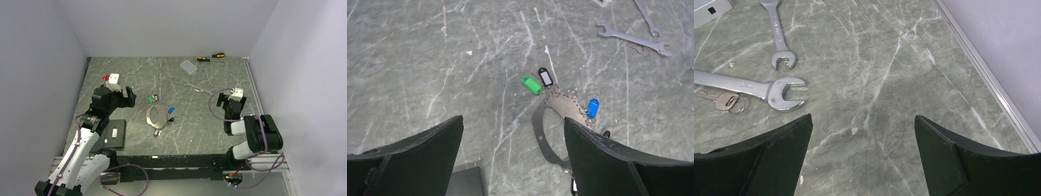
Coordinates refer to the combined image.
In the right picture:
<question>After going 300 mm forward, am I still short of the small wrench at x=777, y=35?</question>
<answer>no</answer>
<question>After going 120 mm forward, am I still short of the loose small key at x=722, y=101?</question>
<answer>no</answer>
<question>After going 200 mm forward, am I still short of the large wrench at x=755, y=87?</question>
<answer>no</answer>
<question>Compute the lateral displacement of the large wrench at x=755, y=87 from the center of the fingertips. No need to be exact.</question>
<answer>left 14 cm</answer>
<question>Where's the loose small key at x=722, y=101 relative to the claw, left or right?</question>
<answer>left</answer>
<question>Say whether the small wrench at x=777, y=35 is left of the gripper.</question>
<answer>yes</answer>
